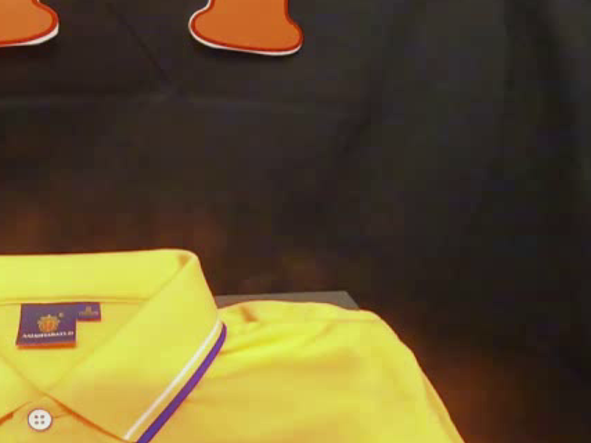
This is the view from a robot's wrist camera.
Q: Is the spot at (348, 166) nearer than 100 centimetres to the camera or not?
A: yes
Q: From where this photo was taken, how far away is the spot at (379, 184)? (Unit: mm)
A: 794 millimetres from the camera.
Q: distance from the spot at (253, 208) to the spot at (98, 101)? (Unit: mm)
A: ~294 millimetres
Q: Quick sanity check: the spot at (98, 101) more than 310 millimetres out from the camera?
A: yes
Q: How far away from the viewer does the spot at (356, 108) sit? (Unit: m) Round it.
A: Its depth is about 0.70 metres.
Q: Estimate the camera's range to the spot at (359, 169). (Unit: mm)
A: About 756 millimetres.
